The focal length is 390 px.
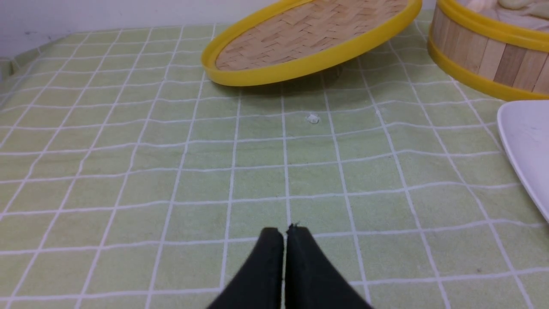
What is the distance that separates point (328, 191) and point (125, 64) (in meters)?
0.349

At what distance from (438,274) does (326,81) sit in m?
0.259

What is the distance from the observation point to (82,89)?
1.554 feet

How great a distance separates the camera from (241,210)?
1.018ft

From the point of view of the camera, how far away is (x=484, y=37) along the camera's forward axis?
384mm

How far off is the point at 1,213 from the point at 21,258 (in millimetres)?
61

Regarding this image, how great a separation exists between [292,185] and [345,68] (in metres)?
0.205

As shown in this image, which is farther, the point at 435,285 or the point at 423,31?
the point at 423,31

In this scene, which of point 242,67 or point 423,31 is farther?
point 423,31

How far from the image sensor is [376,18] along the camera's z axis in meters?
0.444

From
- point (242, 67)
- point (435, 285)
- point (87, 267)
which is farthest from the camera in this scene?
point (242, 67)

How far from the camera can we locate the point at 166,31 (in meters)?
0.589

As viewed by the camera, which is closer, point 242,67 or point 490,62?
point 490,62

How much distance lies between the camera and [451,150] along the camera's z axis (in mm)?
346

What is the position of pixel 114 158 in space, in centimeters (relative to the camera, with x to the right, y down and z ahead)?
(-15.4, -0.1, 37.1)

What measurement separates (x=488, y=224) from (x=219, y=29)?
450 mm

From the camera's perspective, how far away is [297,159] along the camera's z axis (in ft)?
1.151

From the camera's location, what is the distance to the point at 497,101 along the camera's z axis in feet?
1.306

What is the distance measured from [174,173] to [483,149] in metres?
0.276

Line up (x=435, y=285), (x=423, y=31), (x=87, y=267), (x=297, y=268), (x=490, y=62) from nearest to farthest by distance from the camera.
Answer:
(x=297, y=268)
(x=435, y=285)
(x=87, y=267)
(x=490, y=62)
(x=423, y=31)

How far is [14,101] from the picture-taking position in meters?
0.463

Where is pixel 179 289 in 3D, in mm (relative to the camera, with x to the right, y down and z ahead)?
(-66, 88, 262)

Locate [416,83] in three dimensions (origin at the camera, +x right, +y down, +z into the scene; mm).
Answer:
(156, -85, 432)
